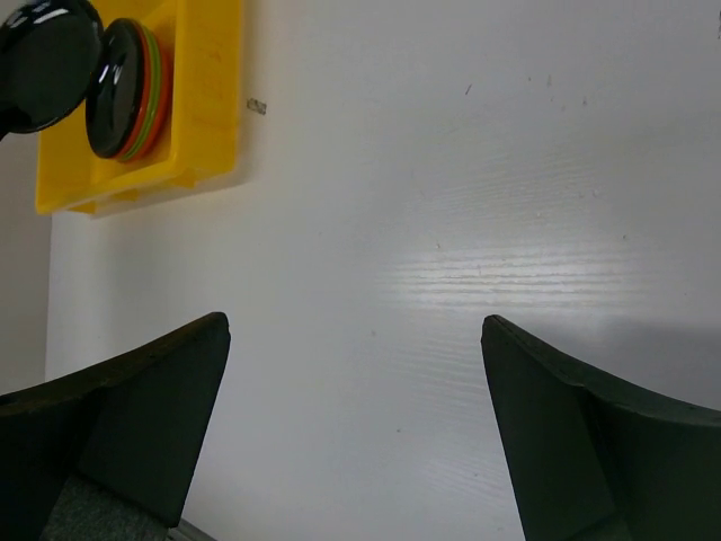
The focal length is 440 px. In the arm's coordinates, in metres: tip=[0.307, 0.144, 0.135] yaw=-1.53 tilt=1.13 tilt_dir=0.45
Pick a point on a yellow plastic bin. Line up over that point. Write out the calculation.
Yellow plastic bin: pixel (198, 33)
Where the gripper would land: (501, 321)
Offset right in the image ≈ -0.228 m
Offset up in the image ≈ 0.235 m
Image right, in the arm's axes = (cos(yaw), sin(yaw)) = (cos(-1.53), sin(-1.53)) = (0.041, -0.999)
Image up, in the arm's axes = (-sin(yaw), cos(yaw)) = (0.999, 0.041)
Move = offset right × image right + offset up × image up = -0.228 × (0.041, -0.999) + 0.235 × (0.999, 0.041) = (0.225, 0.237) m
New position = tip + move = (0.307, 0.144) + (0.225, 0.237) = (0.532, 0.381) m
Length of the move = √(0.225² + 0.237²) = 0.327 m
Lined up already (within 0.02 m)? 0.327 ≥ 0.02, so no
